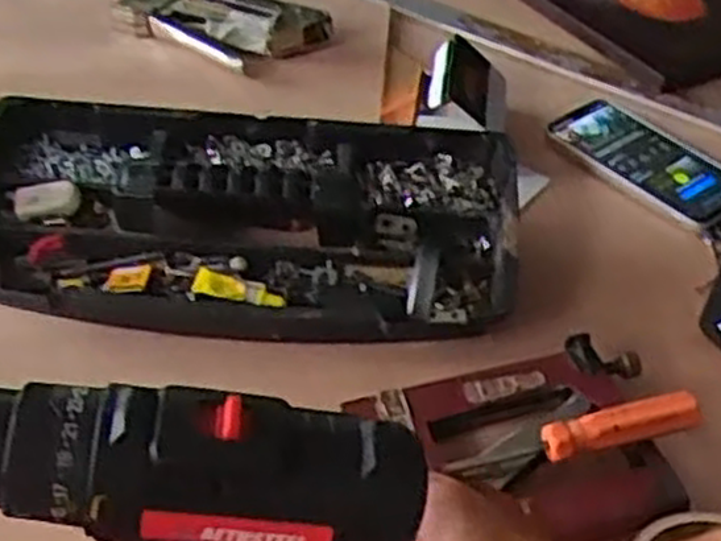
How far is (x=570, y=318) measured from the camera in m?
0.68

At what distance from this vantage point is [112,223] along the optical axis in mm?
688

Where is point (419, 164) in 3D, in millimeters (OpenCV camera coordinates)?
(43, -77, 745)

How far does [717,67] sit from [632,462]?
0.51 m

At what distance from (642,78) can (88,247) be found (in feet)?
1.68

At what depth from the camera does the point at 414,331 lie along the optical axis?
0.66m

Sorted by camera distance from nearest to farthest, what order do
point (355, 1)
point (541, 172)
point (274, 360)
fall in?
point (274, 360)
point (541, 172)
point (355, 1)

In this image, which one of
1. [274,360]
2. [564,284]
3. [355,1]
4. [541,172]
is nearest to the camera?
[274,360]

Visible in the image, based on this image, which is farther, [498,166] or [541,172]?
[541,172]

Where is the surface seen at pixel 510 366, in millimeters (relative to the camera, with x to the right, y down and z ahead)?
(90, 57, 613)

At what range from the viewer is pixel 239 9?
2.976ft

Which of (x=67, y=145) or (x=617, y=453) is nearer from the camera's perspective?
(x=617, y=453)

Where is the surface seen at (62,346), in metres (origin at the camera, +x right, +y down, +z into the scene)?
(-0.185, 0.047, 0.642)

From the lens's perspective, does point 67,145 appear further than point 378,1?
No

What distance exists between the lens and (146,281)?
25.72 inches

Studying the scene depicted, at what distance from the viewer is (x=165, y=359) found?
0.65 meters

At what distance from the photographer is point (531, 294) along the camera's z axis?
2.303 ft

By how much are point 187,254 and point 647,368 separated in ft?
0.99

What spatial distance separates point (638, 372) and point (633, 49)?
1.436 ft

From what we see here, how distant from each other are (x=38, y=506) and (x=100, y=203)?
38.8 centimetres

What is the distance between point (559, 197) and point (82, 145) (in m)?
0.36

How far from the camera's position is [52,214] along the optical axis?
68.2cm

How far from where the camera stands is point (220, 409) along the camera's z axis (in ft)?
1.11
